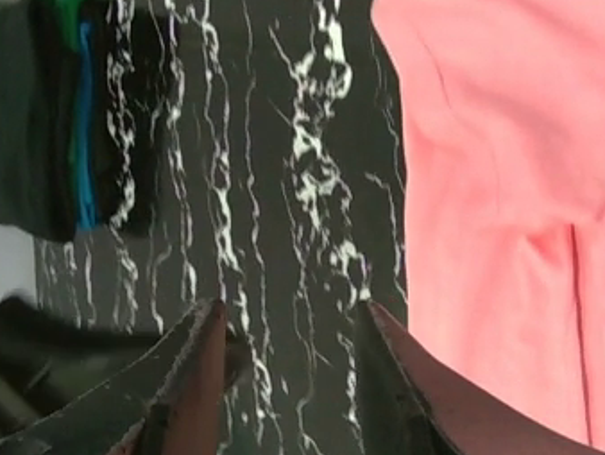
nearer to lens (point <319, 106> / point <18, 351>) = Point <18, 351>
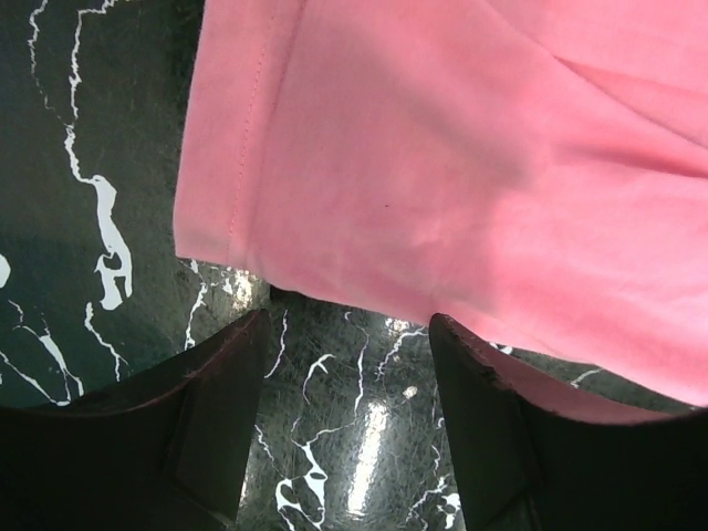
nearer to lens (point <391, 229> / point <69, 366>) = Point <391, 229>
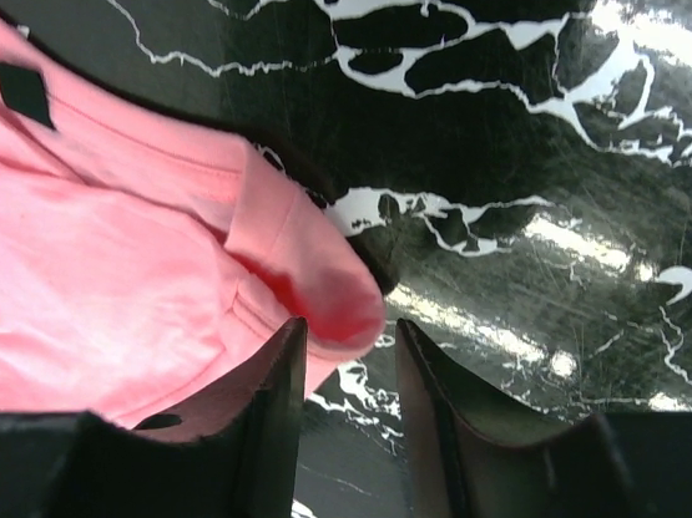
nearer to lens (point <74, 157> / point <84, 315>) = Point <74, 157>
